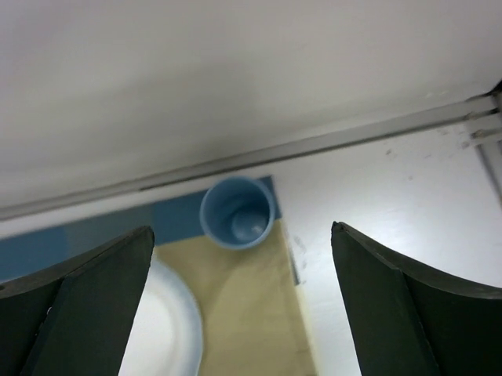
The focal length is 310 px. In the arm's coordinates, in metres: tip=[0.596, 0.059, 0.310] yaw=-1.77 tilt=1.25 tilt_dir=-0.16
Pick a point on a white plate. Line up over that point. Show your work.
White plate: pixel (165, 345)
Spot straight below the gripper: (277, 280)
Offset right in the picture ~ -0.143 m
Offset up in the picture ~ -0.076 m
Picture right, in the arm's axes = (cos(yaw), sin(yaw)) = (cos(-1.77), sin(-1.77)) = (-0.198, -0.980)
Picture up, in the arm's axes = (-sin(yaw), cos(yaw)) = (0.980, -0.198)
Move = offset right * picture right + offset up * picture up = -0.143 * (-0.198, -0.980) + (-0.076) * (0.980, -0.198) = (-0.046, 0.155) m
Goal = tip + move = (0.596, 0.059) + (-0.046, 0.155) = (0.550, 0.214) m
Length of the move = sqrt((-0.046)**2 + 0.155**2) = 0.162 m
Lined up before moving (within 0.02 m)? 0.162 >= 0.02, so no
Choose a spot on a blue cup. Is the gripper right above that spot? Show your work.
Blue cup: pixel (238, 207)
Spot straight below the gripper: (277, 280)
Offset right in the picture ~ -0.049 m
Offset up in the picture ~ 0.094 m
Picture right, in the arm's axes = (cos(yaw), sin(yaw)) = (cos(-1.77), sin(-1.77)) = (-0.198, -0.980)
Picture up, in the arm's axes = (-sin(yaw), cos(yaw)) = (0.980, -0.198)
Move = offset right * picture right + offset up * picture up = -0.049 * (-0.198, -0.980) + 0.094 * (0.980, -0.198) = (0.102, 0.029) m
Goal = tip + move = (0.596, 0.059) + (0.102, 0.029) = (0.698, 0.088) m
Length of the move = sqrt(0.102**2 + 0.029**2) = 0.106 m
Lined up (within 0.02 m)? 0.106 >= 0.02, so no
